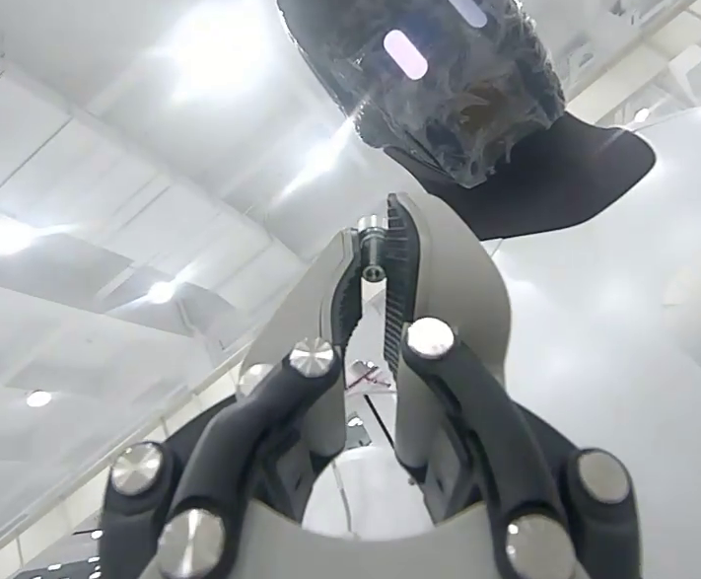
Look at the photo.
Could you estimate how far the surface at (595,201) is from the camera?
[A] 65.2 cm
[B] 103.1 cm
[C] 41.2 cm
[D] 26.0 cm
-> D
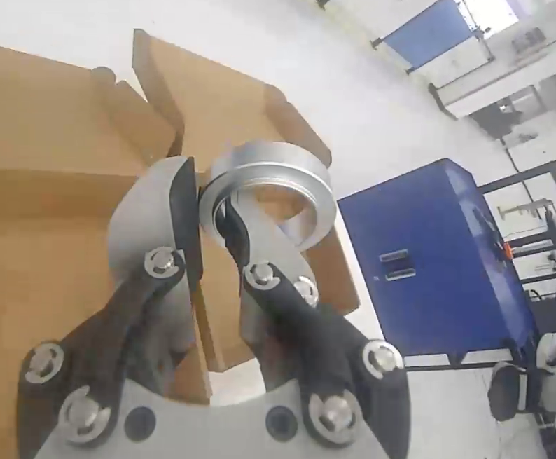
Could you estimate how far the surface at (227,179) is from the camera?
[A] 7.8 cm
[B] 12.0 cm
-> B
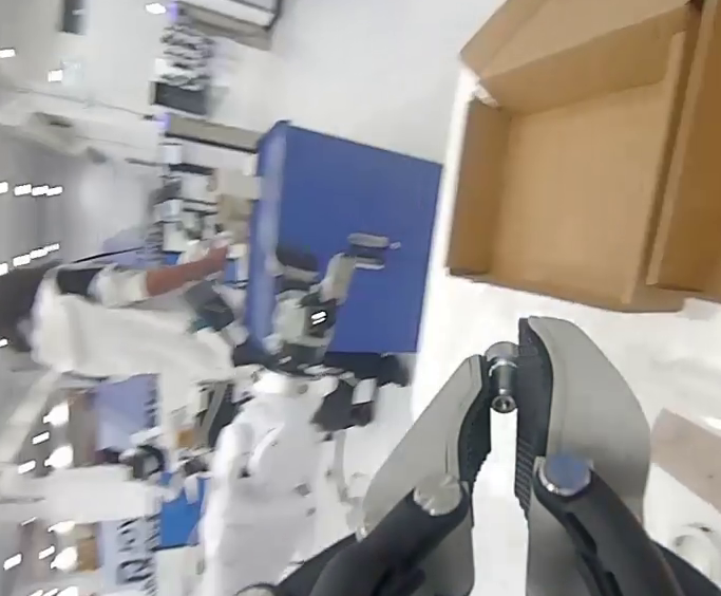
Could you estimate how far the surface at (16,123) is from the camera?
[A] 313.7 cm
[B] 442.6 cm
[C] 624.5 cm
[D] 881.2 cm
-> C
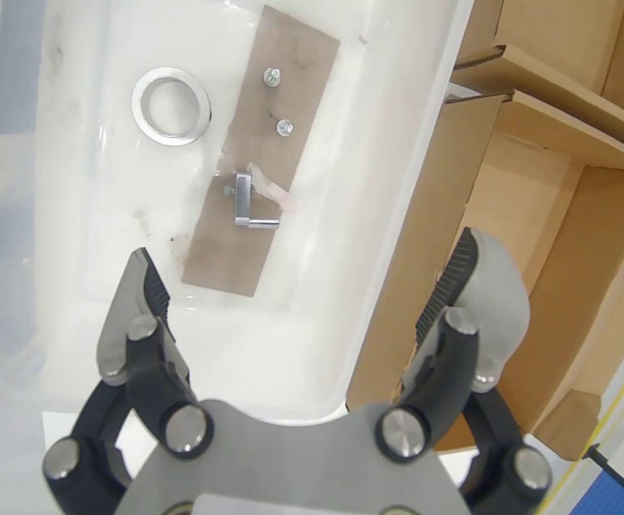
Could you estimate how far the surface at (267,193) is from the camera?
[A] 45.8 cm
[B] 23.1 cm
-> B
